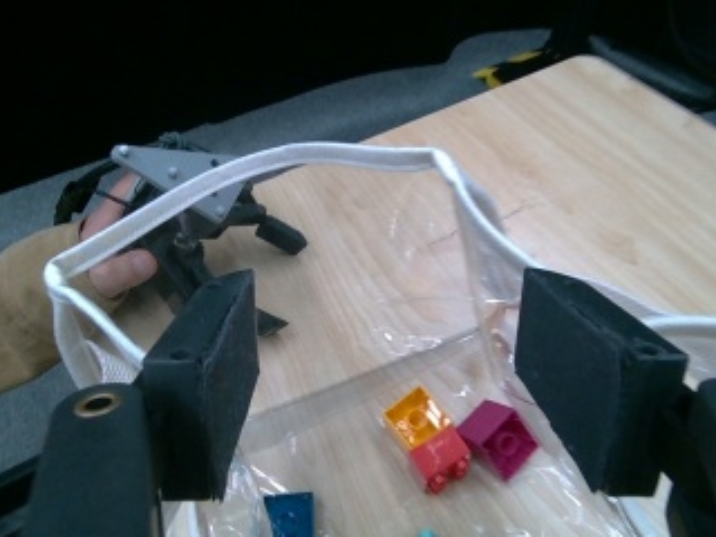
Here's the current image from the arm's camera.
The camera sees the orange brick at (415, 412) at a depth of 0.30 m.
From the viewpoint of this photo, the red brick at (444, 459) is 0.28 m away.
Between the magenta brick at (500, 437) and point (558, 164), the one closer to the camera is the magenta brick at (500, 437).
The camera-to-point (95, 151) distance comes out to 1.28 m.
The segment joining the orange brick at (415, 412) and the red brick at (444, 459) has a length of 0.03 m.
